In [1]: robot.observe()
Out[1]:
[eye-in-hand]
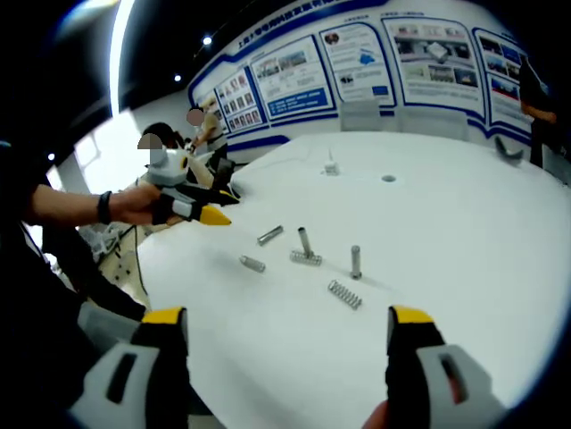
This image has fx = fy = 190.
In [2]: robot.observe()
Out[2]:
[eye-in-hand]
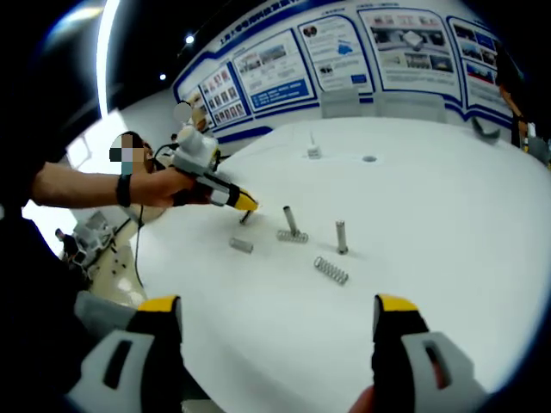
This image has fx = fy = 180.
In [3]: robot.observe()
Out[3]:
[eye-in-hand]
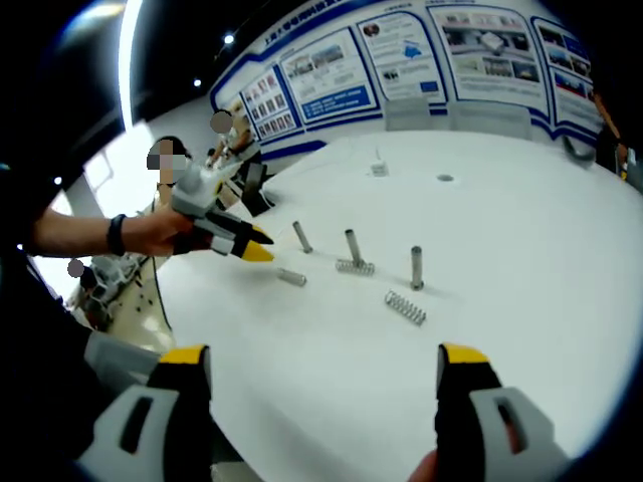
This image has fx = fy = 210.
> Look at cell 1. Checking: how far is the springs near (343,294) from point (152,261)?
I get 52.7 centimeters.
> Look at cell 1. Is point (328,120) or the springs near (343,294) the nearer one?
Looks like the springs near (343,294).
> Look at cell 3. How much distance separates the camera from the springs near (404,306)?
Estimated at 20.9 centimeters.
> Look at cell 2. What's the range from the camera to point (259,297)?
About 23.3 centimeters.
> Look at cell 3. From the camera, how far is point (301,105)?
I'd say 233.7 centimeters.
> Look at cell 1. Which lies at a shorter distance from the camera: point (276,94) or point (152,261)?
Point (152,261) is nearer the lens.
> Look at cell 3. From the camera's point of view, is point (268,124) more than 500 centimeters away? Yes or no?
No.
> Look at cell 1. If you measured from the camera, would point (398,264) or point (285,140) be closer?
Point (398,264), I think.
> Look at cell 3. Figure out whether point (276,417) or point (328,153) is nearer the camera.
Looks like point (276,417).
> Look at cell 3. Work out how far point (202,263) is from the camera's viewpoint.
I'd say 46.6 centimeters.
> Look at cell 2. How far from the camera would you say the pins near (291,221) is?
Roughly 29.0 centimeters from the viewpoint.
